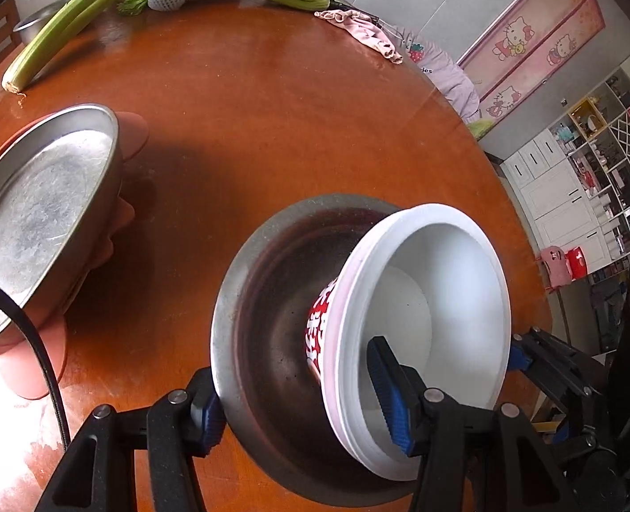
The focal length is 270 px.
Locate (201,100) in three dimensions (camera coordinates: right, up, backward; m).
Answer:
(-0.092, 0.131, -0.185)

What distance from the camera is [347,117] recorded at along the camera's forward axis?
24.3 centimetres

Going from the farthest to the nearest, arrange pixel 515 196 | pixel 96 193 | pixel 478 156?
pixel 515 196, pixel 478 156, pixel 96 193

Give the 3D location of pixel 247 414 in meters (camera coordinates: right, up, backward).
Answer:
(-0.023, -0.054, -0.080)

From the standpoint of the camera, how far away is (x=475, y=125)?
1.725 m

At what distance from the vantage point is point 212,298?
13.1 cm

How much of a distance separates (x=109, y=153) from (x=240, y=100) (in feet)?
0.504

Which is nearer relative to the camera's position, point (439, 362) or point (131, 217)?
point (131, 217)

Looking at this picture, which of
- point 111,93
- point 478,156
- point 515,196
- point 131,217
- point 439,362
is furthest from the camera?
point 515,196

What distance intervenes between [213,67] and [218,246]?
20.0 cm

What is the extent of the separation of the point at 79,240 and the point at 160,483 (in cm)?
8.0

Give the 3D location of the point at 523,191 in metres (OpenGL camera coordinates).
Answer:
(2.246, 0.737, -2.254)

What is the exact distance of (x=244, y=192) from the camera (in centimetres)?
16.3

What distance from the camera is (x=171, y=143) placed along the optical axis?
158 millimetres

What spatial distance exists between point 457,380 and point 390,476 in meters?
0.069

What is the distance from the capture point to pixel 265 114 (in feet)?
0.664

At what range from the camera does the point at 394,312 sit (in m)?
0.131

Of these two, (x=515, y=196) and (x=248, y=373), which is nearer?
(x=248, y=373)

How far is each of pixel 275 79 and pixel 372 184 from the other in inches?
5.88

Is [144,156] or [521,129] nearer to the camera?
[144,156]

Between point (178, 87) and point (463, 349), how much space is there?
0.284m

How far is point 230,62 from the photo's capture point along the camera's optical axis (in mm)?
222

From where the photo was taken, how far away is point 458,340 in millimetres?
126
